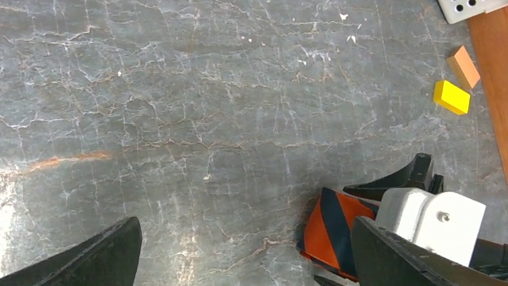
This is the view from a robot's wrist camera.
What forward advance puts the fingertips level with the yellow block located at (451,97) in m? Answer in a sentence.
The along-axis distance from the fingertips to the yellow block located at (451,97) works out to 0.272 metres.
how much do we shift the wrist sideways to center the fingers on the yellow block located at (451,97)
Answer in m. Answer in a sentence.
Taken left-right from the claw, the yellow block located at (451,97) is located 0.246 metres right.
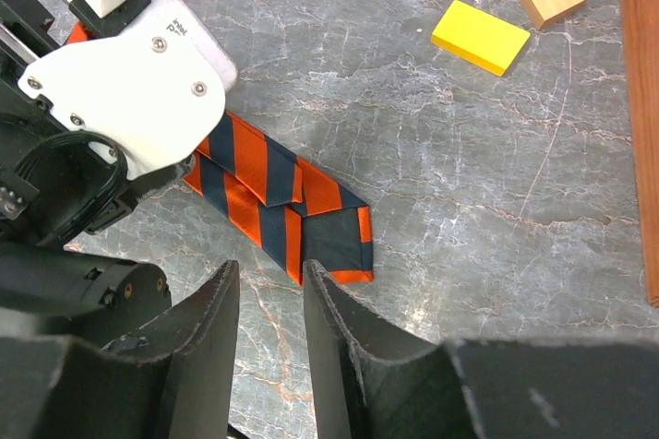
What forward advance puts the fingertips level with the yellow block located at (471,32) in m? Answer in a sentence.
The along-axis distance from the fingertips to the yellow block located at (471,32) works out to 0.162 metres.
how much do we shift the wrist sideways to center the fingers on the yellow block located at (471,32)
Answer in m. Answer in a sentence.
Taken left-right from the claw, the yellow block located at (471,32) is located 0.121 metres right.
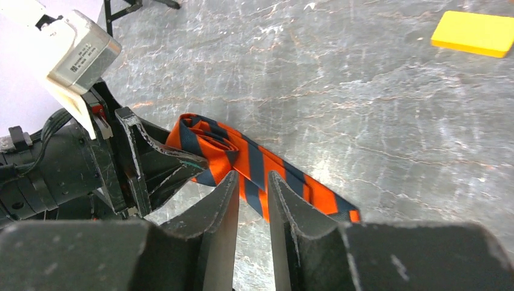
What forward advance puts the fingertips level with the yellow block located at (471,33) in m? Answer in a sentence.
The along-axis distance from the fingertips to the yellow block located at (471,33) works out to 0.116 metres.
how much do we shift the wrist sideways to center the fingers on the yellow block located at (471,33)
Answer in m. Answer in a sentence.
Taken left-right from the claw, the yellow block located at (471,33) is located 0.170 metres right.
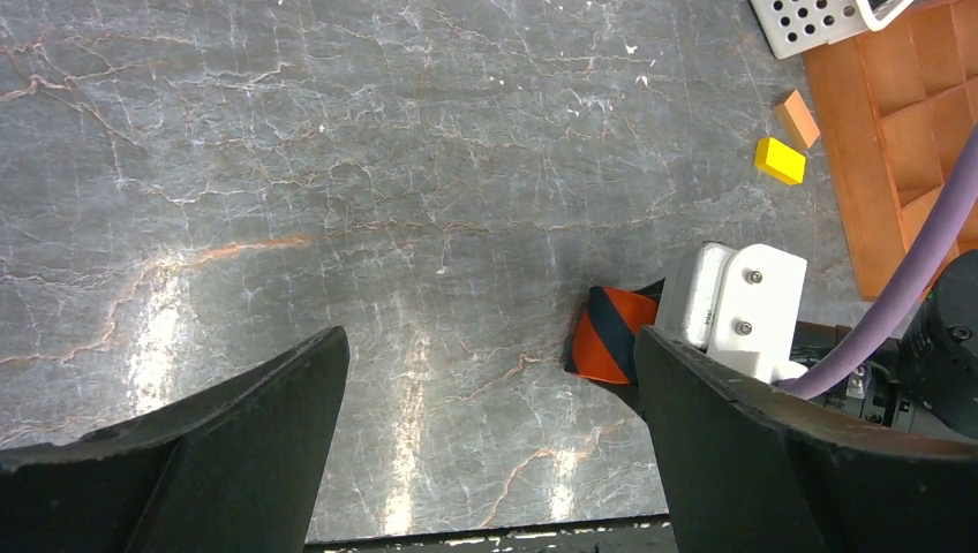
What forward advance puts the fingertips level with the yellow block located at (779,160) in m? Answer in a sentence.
The along-axis distance from the fingertips to the yellow block located at (779,160) works out to 0.269 metres.
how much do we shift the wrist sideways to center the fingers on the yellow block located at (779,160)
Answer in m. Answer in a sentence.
Taken left-right from the claw, the yellow block located at (779,160) is located 0.248 metres right.
